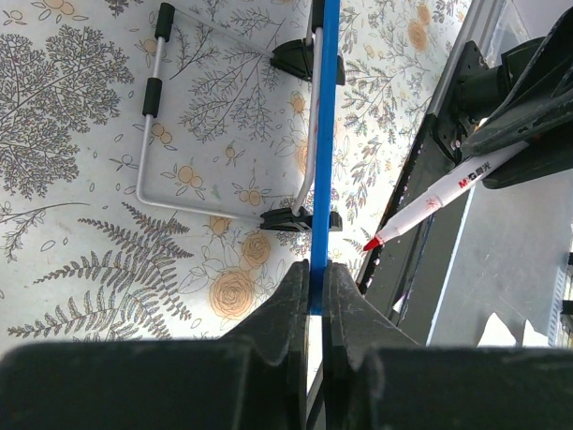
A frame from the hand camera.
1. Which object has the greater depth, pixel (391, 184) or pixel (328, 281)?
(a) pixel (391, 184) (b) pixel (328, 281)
a
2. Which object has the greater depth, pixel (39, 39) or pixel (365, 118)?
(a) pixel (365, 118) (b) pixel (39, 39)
a
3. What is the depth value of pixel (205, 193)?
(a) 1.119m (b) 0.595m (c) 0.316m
c
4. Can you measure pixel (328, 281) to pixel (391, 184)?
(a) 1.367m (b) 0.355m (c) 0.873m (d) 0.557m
b
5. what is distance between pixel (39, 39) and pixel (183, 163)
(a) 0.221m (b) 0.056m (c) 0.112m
c
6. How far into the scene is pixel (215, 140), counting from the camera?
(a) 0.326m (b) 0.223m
a
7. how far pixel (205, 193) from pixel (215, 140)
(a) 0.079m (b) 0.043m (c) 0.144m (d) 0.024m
b
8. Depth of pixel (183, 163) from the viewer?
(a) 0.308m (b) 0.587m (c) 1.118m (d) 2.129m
a
